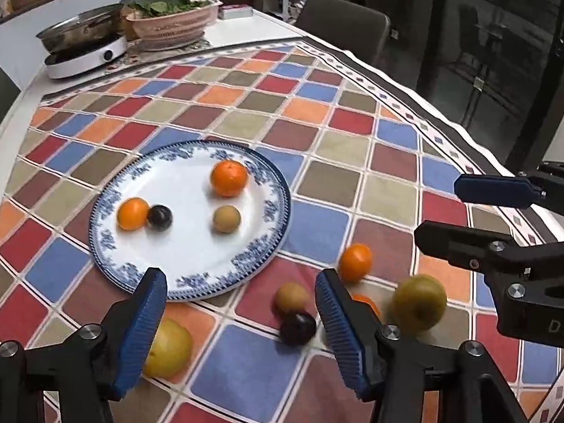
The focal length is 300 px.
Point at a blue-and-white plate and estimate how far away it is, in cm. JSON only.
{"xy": [201, 263], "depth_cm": 26.6}
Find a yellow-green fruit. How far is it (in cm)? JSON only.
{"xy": [172, 347], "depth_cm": 18.1}
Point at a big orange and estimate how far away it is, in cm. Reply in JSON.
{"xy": [229, 177], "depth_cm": 30.5}
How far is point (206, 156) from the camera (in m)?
0.365
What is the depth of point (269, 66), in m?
0.583
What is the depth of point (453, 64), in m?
1.052
